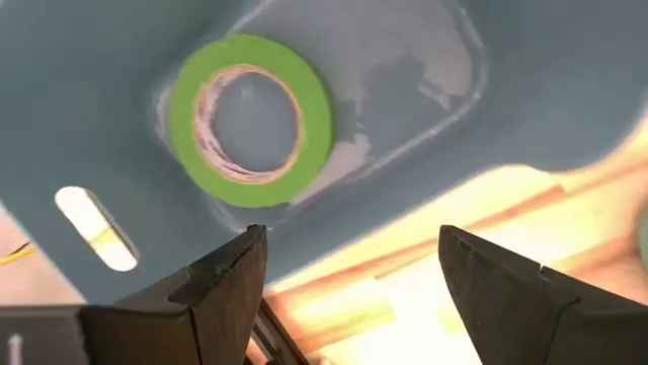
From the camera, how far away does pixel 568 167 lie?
0.125m

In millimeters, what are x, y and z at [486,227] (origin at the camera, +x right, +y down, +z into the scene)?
(121, 31, 247)

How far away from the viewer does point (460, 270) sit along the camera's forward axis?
93mm

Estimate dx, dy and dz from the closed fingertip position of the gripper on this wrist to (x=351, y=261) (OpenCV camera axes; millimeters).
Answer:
(11, 44, 164)

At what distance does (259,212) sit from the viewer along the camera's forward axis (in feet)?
0.895

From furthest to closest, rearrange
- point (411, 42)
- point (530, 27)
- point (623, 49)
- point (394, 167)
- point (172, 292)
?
1. point (394, 167)
2. point (411, 42)
3. point (530, 27)
4. point (623, 49)
5. point (172, 292)

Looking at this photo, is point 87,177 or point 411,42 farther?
point 411,42

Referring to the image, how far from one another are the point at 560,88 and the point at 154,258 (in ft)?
0.779

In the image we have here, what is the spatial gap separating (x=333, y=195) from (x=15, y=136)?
18.8 centimetres

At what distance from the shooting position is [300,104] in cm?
22.3

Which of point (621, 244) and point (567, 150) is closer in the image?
point (567, 150)

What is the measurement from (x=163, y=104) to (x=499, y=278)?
0.860 ft

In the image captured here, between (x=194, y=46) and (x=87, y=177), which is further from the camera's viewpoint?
(x=194, y=46)

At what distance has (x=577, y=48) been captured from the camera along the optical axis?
13.5 cm

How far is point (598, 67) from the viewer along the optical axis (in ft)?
0.413

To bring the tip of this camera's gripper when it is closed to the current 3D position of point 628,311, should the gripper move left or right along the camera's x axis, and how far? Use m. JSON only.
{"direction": "right", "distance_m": 0.042}

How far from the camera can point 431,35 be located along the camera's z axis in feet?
0.699

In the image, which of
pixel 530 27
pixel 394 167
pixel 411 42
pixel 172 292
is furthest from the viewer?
pixel 394 167

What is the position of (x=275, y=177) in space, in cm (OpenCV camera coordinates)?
(-3.7, -0.6, 24.2)

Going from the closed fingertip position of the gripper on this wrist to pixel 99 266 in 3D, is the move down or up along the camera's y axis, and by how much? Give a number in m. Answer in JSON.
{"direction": "down", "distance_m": 0.026}

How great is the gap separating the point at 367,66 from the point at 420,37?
3.9cm

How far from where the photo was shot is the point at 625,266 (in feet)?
0.780

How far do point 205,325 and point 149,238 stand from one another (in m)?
0.170

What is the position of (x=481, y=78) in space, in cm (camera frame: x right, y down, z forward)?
(10.2, -7.1, 21.6)

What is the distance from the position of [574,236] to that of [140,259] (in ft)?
0.975

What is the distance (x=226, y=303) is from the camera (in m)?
0.072

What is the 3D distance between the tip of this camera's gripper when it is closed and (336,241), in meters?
0.088
